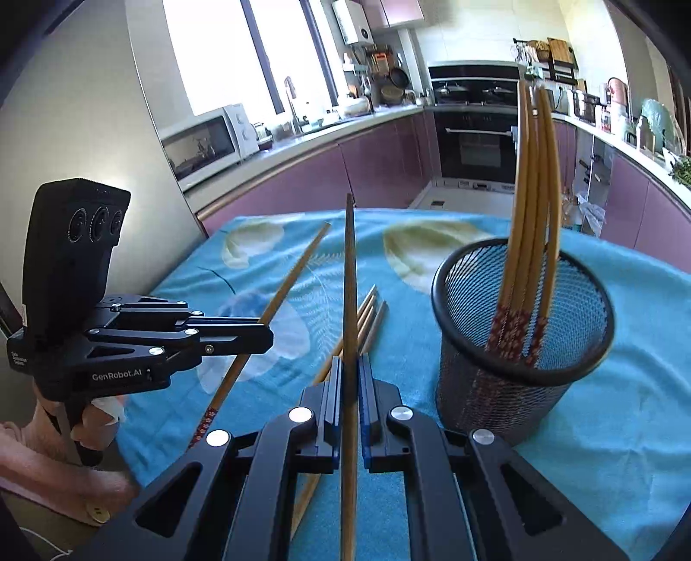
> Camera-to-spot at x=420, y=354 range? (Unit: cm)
~19.7 cm
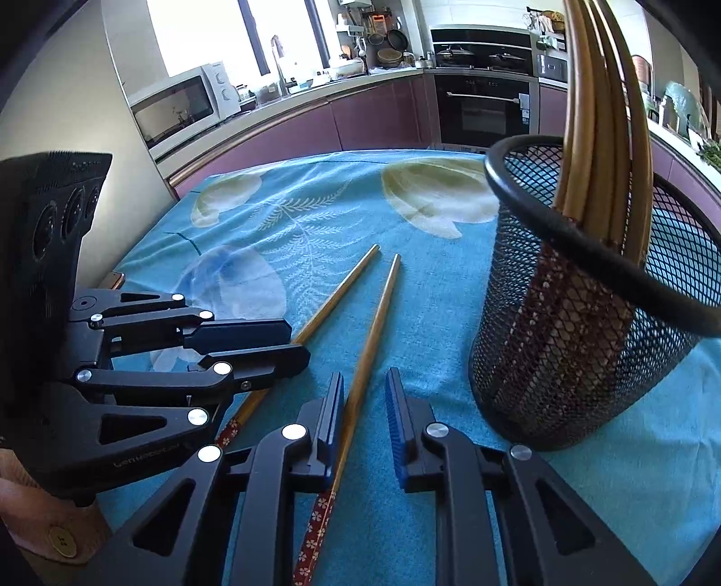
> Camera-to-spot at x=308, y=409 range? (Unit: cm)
~9.5 cm
